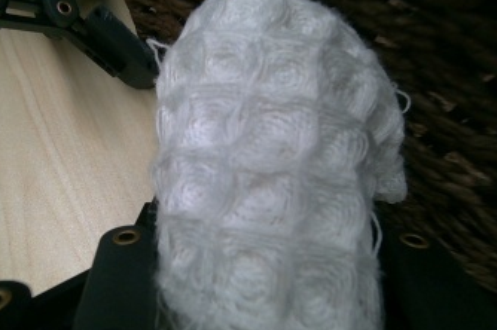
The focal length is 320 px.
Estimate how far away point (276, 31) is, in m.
0.069
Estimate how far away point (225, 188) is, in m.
0.064
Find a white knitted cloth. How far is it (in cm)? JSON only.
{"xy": [279, 161], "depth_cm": 6.4}
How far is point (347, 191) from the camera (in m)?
0.065
